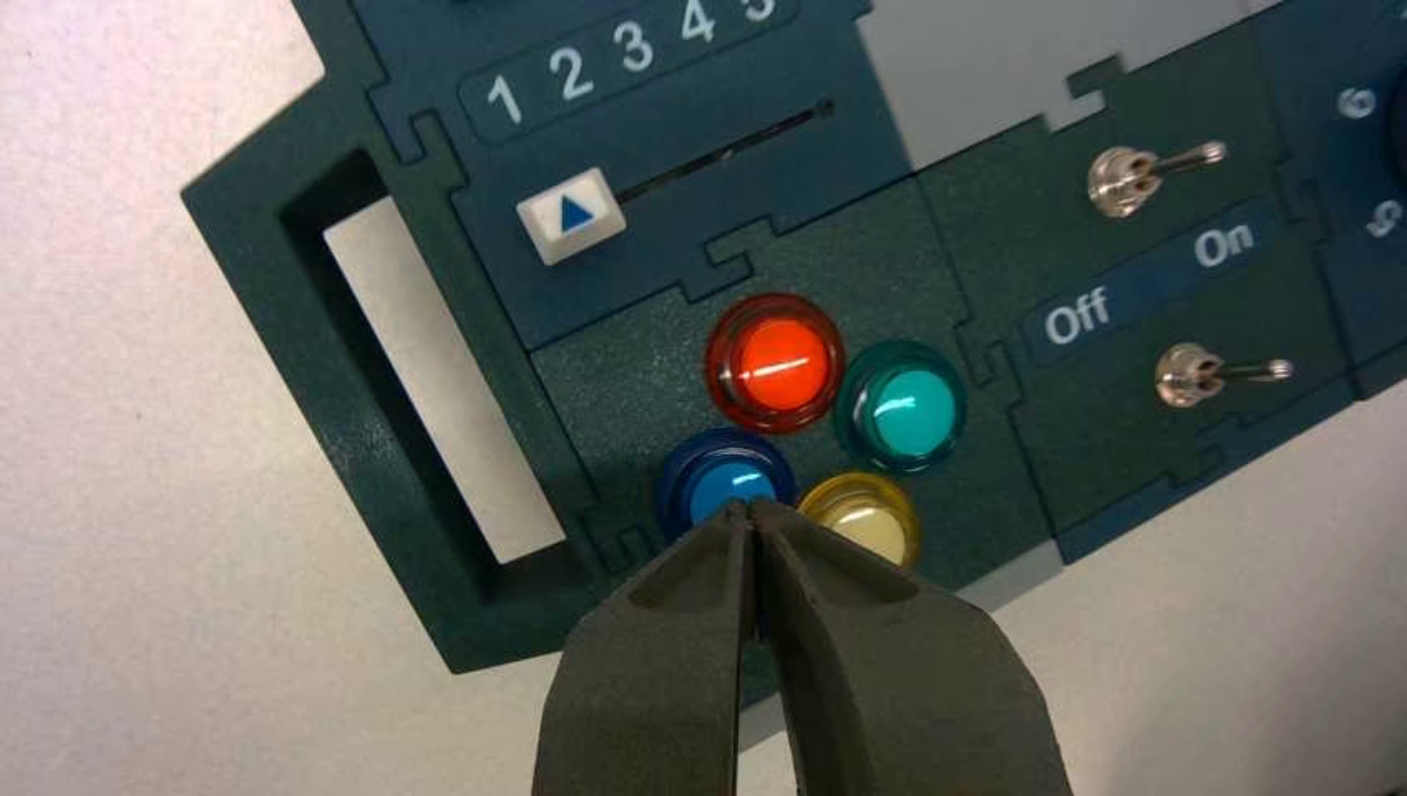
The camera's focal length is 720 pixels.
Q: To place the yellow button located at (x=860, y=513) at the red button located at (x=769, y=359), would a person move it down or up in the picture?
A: up
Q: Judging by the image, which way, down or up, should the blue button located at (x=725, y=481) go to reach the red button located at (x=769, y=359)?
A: up
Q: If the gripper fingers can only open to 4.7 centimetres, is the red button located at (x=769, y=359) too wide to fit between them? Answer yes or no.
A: no
